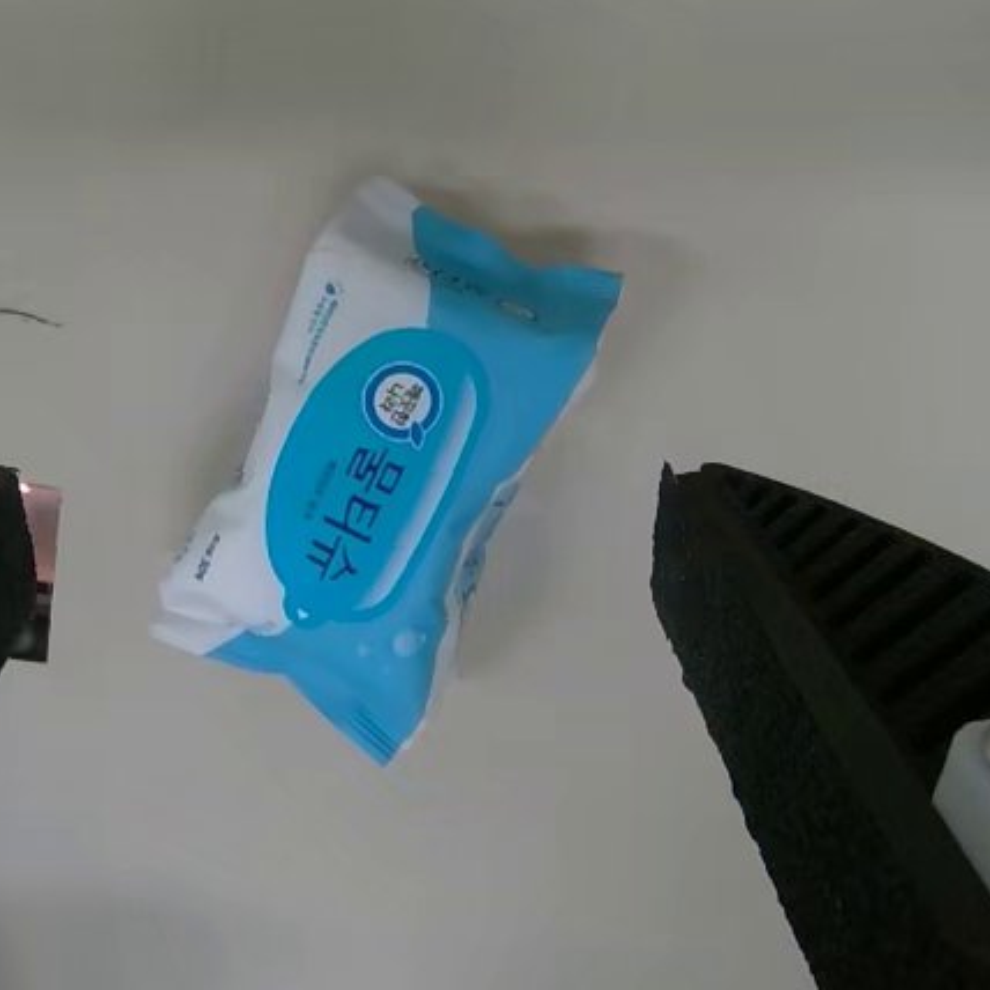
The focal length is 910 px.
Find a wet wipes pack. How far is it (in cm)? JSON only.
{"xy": [431, 355], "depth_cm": 23.3}
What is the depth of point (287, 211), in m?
0.284
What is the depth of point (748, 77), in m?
0.266
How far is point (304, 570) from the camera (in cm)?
24.2
